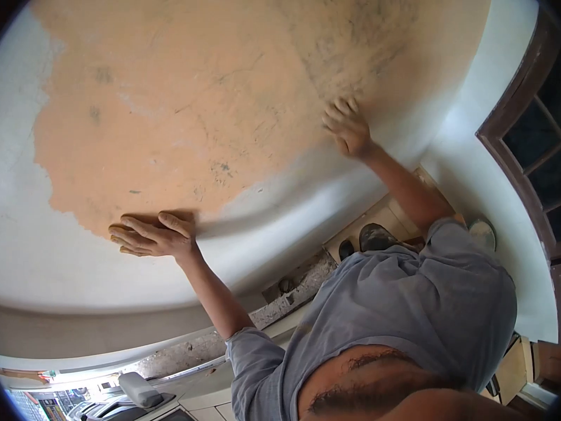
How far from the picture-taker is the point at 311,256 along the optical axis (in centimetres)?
167.4

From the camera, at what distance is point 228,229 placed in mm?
480

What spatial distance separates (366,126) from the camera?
14.52 inches

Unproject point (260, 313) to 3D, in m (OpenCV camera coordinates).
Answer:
(-0.184, 0.933, 1.788)

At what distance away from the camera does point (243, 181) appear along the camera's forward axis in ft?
1.222

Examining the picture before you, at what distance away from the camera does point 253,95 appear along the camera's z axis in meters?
0.233

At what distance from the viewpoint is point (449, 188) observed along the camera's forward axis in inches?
50.90

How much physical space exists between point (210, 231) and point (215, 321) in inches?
7.59

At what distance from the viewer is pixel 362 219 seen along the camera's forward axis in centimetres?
150.7

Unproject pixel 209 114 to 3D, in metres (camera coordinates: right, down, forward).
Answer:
(-0.083, -0.110, 0.221)

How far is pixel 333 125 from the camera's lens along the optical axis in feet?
1.148

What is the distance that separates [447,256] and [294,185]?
1.147 ft

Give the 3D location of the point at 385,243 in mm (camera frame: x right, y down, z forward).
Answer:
(356, 113, 666)

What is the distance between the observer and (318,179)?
20.52 inches

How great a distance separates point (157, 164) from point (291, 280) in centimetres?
168.3

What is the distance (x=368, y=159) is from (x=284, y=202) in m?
0.234

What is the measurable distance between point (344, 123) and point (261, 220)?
1.064 ft
